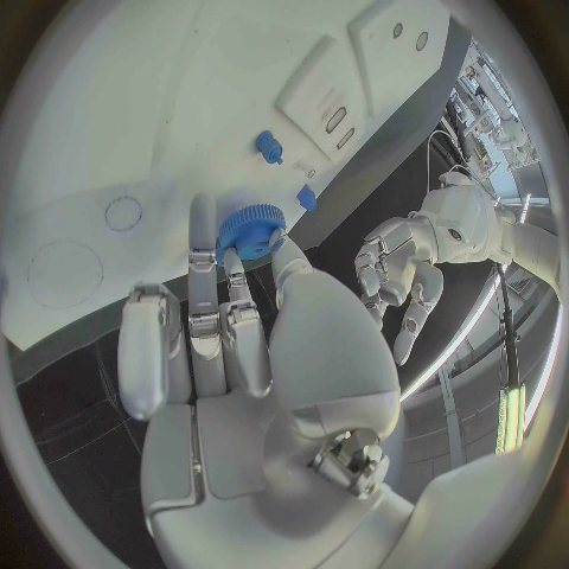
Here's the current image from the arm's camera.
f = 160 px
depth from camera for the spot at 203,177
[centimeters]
9.1

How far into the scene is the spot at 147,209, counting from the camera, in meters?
0.076

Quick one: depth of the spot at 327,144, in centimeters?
12.8

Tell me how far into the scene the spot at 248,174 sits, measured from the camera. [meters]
0.116

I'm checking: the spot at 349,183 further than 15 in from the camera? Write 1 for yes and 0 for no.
0

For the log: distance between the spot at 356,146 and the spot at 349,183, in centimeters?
11.5

